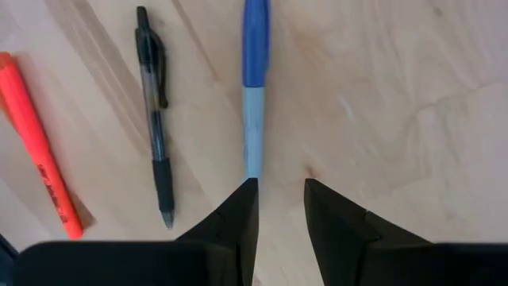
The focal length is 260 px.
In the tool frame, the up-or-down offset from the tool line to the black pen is 5 cm up.
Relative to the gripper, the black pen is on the left.
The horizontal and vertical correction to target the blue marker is 1 cm left and 7 cm up.
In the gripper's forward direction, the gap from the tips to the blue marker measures 5 cm.
